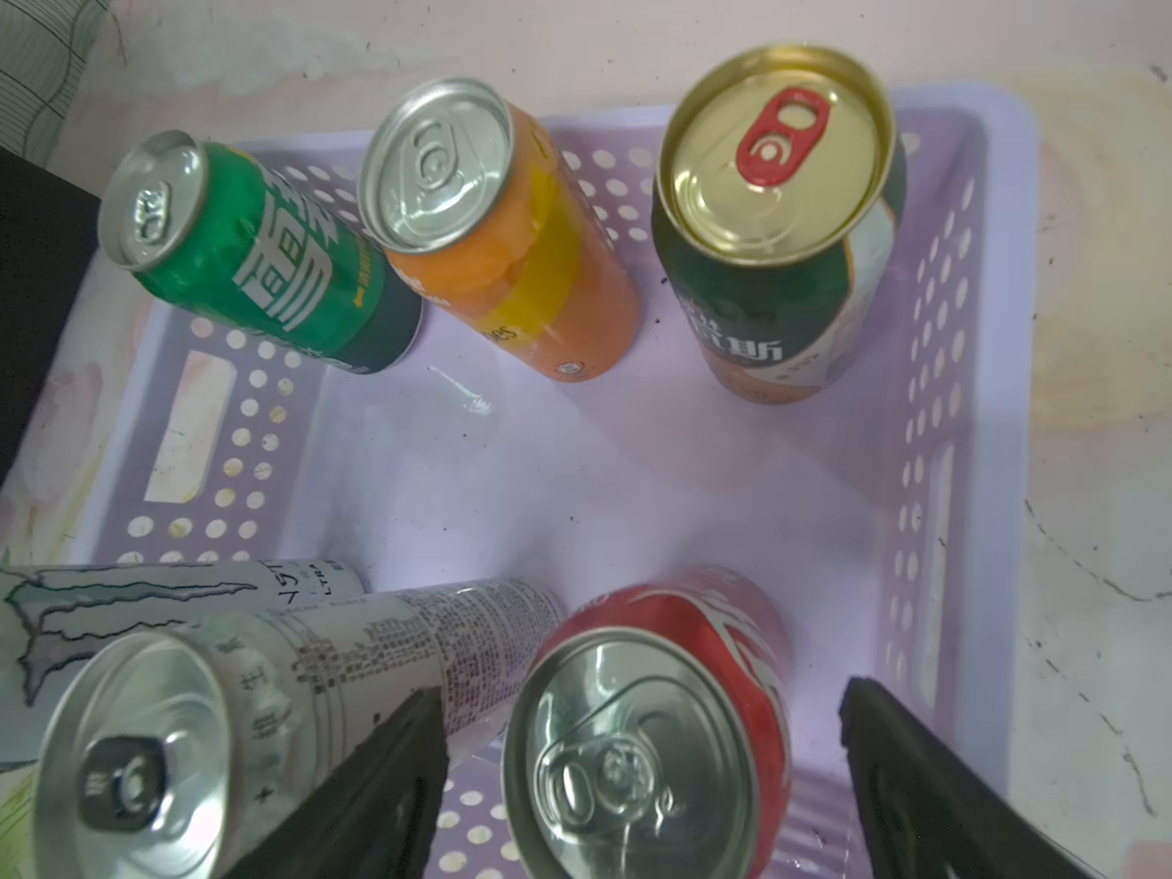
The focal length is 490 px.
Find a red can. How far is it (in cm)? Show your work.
Position in the image: (652, 731)
Opposite edges: (507, 724), (787, 724)
Size in the image = 787 - 507 = 280 px
Actual size ≈ 6.0 cm
Depth = focal length × actual size / size in the image = 490 × 6.0 / 280 = 10.5 cm
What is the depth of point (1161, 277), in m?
0.188
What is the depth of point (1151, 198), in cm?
19.3
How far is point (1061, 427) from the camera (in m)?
0.187
